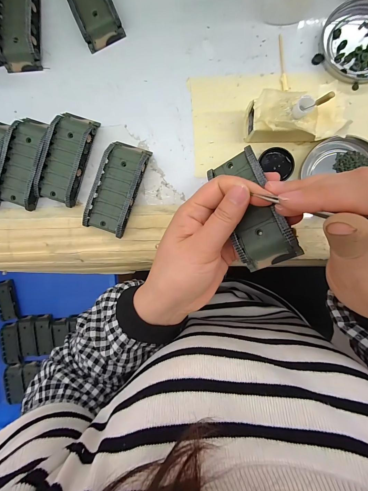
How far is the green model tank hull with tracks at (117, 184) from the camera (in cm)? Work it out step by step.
Edges: (131, 145), (101, 229)
Physical size ≈ 9.5 cm
Size in the image = √((131 − 101)² + (229 − 145)²) = 89 px
Focal length ≈ 230 px
Distance = focal length × physical size / size in the image = 230 × 9.5 / 89 = 24.6 cm
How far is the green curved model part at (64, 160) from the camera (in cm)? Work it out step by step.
Edges: (77, 116), (51, 199)
Physical size ≈ 9.6 cm
Size in the image = √((77 − 51)² + (199 − 116)²) = 87 px
Distance = focal length × physical size / size in the image = 230 × 9.6 / 87 = 25.4 cm
